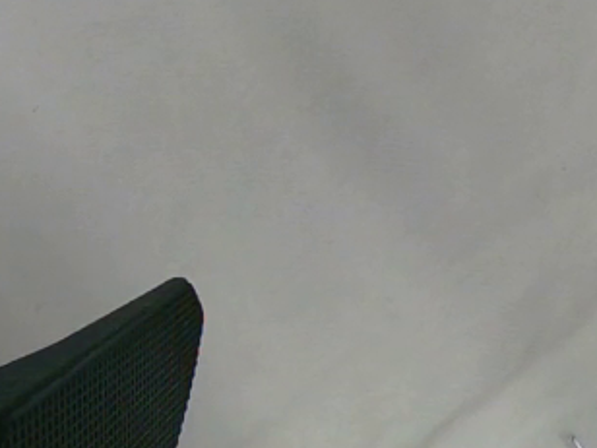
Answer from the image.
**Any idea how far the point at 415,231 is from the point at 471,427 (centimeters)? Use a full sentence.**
The actual distance between the point at 415,231 and the point at 471,427 is close to 7.7 centimeters.

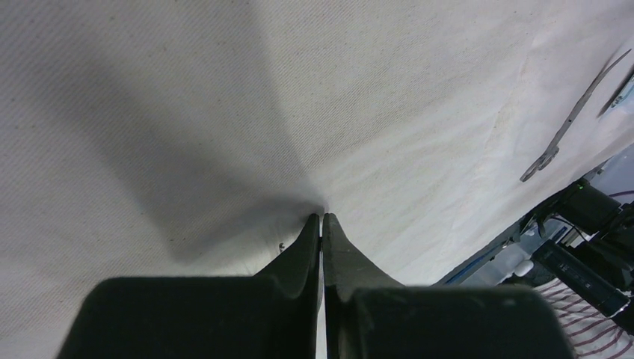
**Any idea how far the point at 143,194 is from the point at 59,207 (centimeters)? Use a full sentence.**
The actual distance between the point at 143,194 and the point at 59,207 is close to 1.8 centimeters.

